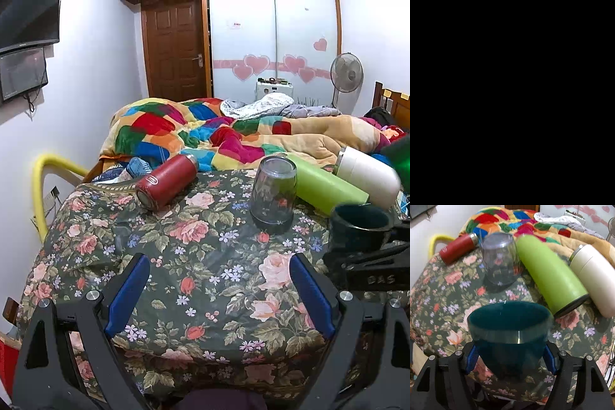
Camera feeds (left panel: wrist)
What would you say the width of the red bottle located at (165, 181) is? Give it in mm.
60 mm
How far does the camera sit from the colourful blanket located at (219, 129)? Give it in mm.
718 mm
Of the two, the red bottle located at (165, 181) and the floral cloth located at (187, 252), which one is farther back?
the red bottle
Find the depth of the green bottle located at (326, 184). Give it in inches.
10.4 in
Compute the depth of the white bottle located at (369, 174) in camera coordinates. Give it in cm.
26.2 cm
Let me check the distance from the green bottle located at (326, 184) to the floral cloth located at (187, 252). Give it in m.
0.228 m
